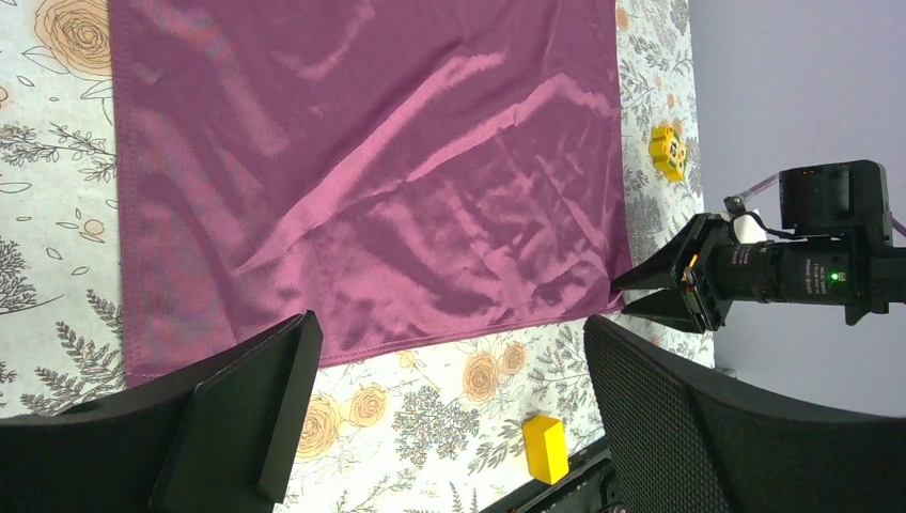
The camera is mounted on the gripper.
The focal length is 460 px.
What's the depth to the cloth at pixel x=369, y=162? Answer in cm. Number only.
31.7
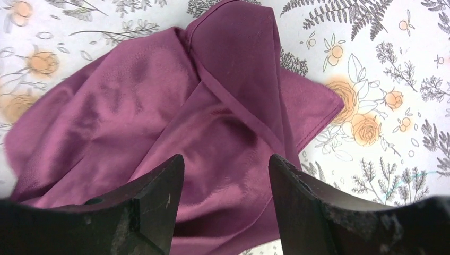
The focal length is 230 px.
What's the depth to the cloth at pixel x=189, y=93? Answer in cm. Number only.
17.7
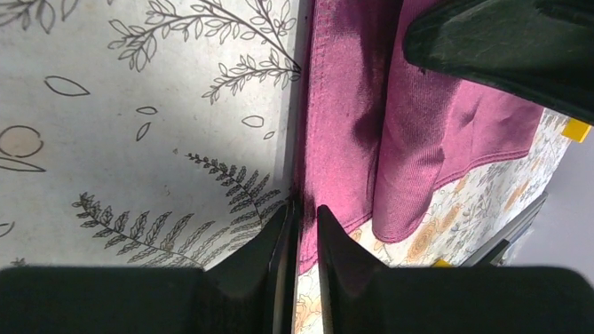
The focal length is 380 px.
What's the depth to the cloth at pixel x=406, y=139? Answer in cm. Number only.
13.8
